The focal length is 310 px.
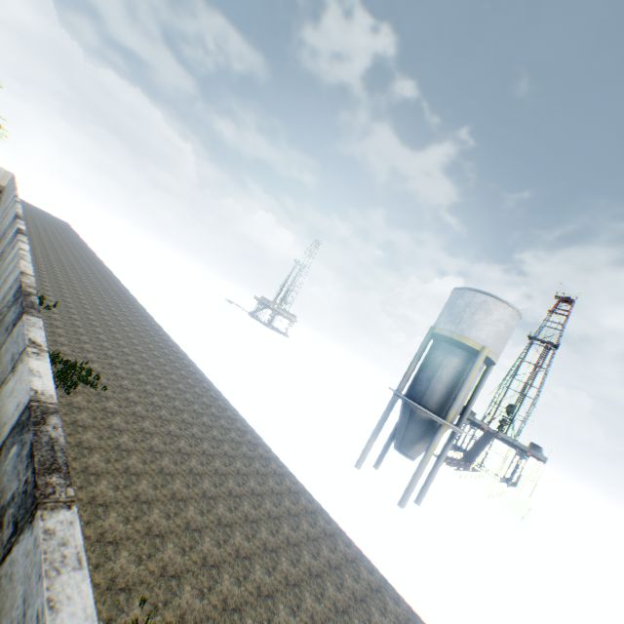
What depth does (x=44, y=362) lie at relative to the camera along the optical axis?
11.7 ft

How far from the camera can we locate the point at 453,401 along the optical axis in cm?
1717

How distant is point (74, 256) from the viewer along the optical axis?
33.5 m

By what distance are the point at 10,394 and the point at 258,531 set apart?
7.90 m

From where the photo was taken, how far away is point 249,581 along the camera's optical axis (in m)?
7.14

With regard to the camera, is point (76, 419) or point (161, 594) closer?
point (161, 594)

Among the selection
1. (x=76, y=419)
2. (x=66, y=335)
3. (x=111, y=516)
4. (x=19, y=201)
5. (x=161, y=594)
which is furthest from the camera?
(x=19, y=201)

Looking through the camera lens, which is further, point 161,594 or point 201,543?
point 201,543

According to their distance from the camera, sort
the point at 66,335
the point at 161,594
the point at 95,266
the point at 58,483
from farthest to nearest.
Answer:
the point at 95,266 > the point at 66,335 > the point at 161,594 > the point at 58,483

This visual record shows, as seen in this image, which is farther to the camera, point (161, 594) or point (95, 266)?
point (95, 266)

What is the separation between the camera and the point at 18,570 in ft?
5.98

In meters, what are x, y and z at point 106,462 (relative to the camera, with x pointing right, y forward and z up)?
(-5.39, 8.19, -3.95)

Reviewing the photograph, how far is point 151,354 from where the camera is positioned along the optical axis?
704 inches

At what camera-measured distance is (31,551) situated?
5.96 ft

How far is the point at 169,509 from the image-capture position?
786cm

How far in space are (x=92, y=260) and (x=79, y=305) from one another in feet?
74.6

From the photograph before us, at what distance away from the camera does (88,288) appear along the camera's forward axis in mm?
24203

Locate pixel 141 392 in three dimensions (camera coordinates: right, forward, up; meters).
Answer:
(-7.04, 12.91, -3.33)

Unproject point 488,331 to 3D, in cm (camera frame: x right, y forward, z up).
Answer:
(993, 1752, -107)

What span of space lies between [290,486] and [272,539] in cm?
347

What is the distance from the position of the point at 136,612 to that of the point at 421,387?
1617 cm

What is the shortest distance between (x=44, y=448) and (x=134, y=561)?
5.53 meters

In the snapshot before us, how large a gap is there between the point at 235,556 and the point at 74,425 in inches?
225
